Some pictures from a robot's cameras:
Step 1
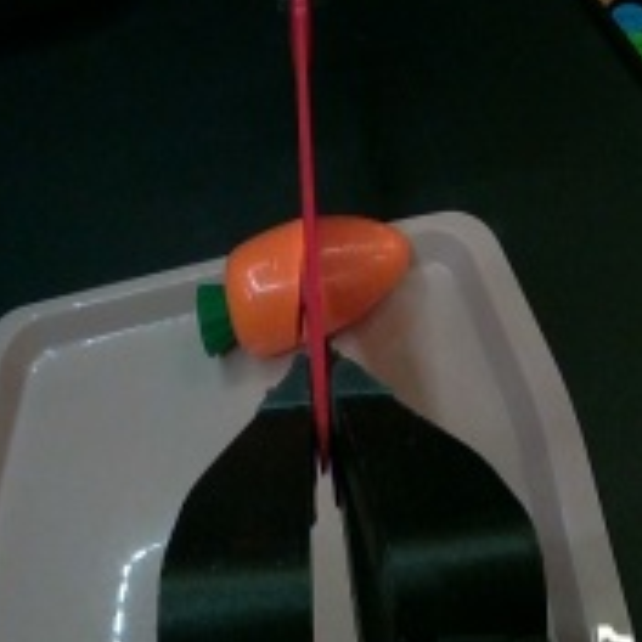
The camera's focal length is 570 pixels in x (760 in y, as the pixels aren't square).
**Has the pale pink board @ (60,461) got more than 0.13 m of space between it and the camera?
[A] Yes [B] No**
[A]

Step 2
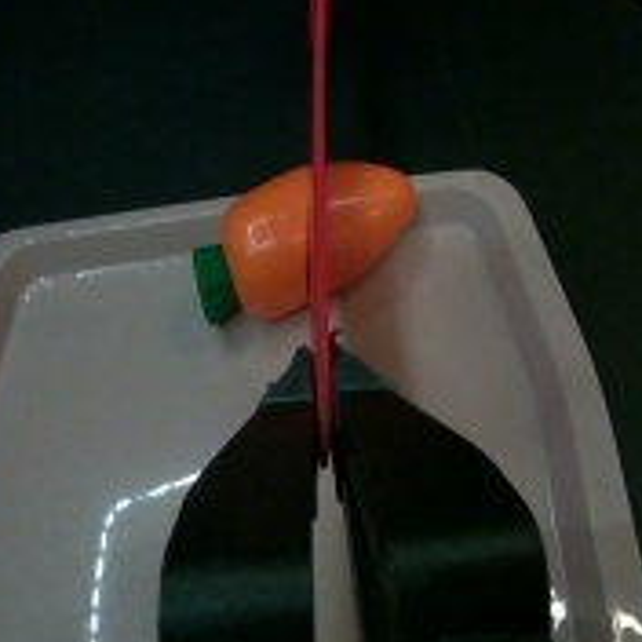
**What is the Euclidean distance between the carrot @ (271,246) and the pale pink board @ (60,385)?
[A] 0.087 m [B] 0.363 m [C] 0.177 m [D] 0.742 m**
[A]

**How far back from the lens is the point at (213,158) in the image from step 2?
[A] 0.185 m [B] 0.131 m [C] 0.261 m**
[C]

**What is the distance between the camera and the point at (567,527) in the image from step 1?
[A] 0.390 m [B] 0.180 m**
[B]

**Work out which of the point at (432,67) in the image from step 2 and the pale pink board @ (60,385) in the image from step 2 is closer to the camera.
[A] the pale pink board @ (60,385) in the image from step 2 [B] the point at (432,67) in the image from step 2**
[A]

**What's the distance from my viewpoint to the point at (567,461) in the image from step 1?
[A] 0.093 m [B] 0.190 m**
[B]

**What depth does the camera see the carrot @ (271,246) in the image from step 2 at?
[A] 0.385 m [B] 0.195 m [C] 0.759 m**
[B]

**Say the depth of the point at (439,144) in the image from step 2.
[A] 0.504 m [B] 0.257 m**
[B]

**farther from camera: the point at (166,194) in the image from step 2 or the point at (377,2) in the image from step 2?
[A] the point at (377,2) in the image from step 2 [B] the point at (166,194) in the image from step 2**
[A]

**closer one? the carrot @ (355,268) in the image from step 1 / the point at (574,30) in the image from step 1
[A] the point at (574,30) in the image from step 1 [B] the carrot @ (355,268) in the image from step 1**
[B]

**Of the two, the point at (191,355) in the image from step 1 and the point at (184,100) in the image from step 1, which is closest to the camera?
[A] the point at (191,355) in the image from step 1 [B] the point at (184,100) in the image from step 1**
[A]

